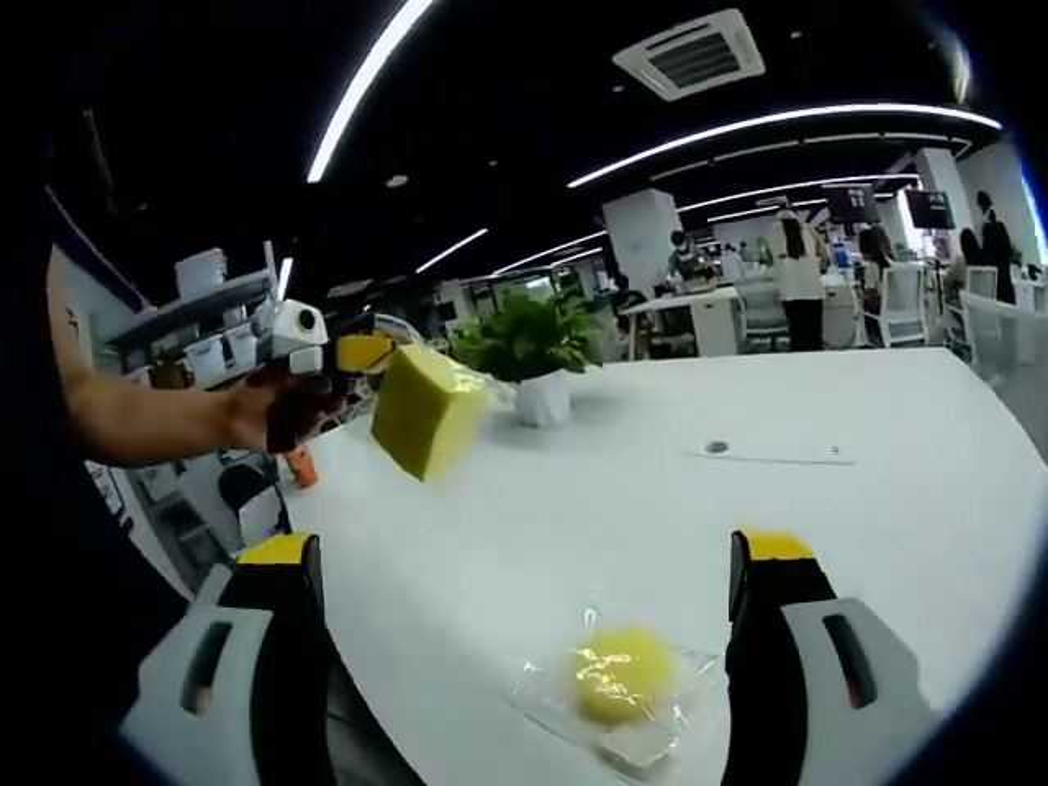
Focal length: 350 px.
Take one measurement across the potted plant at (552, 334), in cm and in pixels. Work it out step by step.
Actual size ≈ 27.6 cm
Edge pixels: (506, 381), (584, 303)
Apparent size = √((584 − 506)² + (381 − 303)²) = 110 px
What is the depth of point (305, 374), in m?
0.25
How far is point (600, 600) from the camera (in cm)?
30.5
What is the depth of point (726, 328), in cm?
263.9
